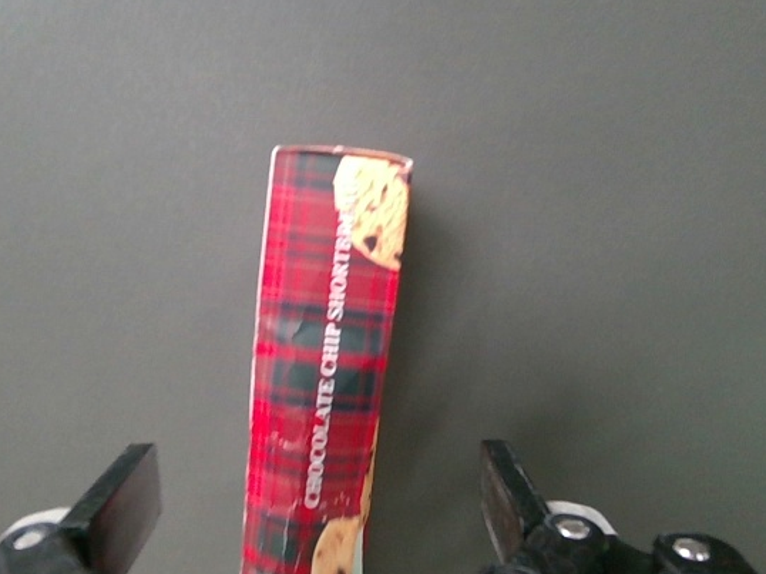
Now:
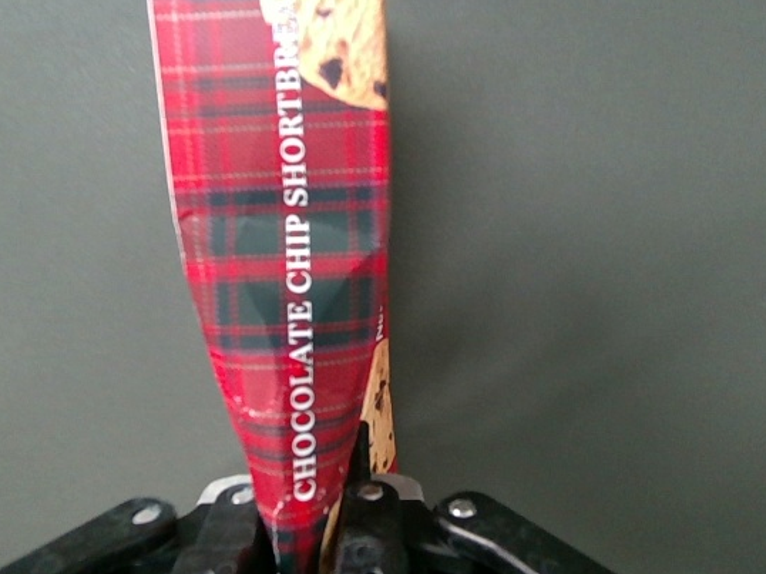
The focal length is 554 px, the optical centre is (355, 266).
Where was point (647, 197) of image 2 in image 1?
[563, 298]
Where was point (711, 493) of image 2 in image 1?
[624, 541]
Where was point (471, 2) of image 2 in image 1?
[430, 151]
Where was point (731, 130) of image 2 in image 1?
[626, 250]
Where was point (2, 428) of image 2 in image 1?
[51, 460]
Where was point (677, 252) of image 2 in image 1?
[588, 341]
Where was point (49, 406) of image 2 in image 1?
[90, 444]
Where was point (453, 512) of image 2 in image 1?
on the gripper
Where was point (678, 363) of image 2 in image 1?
[593, 430]
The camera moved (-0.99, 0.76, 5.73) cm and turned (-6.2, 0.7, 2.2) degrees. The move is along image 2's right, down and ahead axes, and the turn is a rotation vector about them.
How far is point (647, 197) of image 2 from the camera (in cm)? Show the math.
Same point in image 1: (563, 298)
Lens distortion: small
Without the rotation = (563, 298) rotated by (6.2, -0.7, -2.2) degrees = (555, 230)
Shift in x = 555 - 647 = -92 px
Pixels from centre = 555 - 355 = 200 px
Depth = (focal length * move right - pixels from centre * move ahead) / shift = (554 * (-0.99) - 200 * 5.73) / (-92) = (-548.46 - 1146) / (-92) = -1694.46 / (-92) = 18.4 cm
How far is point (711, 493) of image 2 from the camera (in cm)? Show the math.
Same point in image 1: (624, 541)
Lens distortion: small
Without the rotation = (624, 541) rotated by (6.2, -0.7, -2.2) degrees = (613, 459)
Shift in x = 613 - 711 = -98 px
Pixels from centre = 613 - 355 = 258 px
Depth = (focal length * move right - pixels from centre * move ahead) / shift = (554 * (-0.99) - 258 * 5.73) / (-98) = (-548.46 - 1478.34) / (-98) = -2026.8 / (-98) = 20.7 cm
